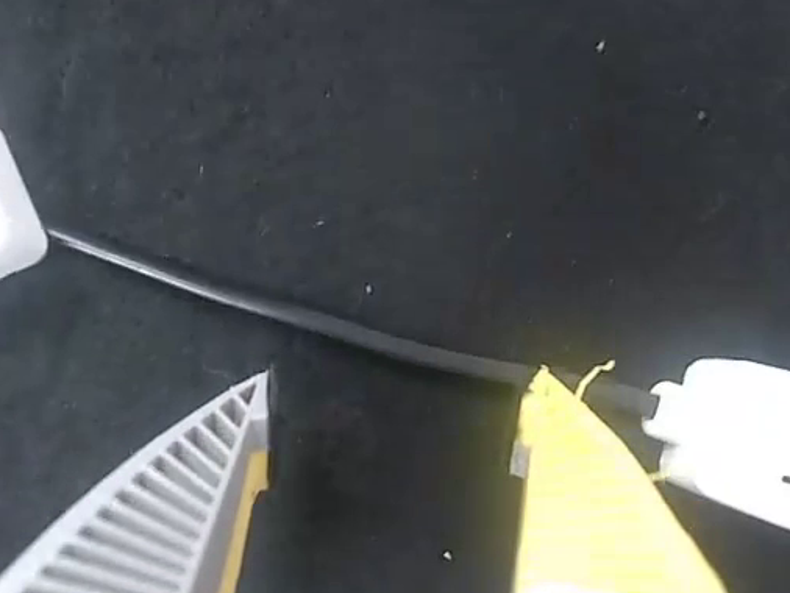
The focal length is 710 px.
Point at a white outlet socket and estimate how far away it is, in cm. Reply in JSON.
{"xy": [772, 445], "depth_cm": 14.0}
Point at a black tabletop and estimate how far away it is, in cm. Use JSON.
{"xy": [381, 102], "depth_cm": 15.8}
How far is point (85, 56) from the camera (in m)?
0.151
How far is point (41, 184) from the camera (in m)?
0.146
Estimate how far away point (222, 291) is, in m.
0.147
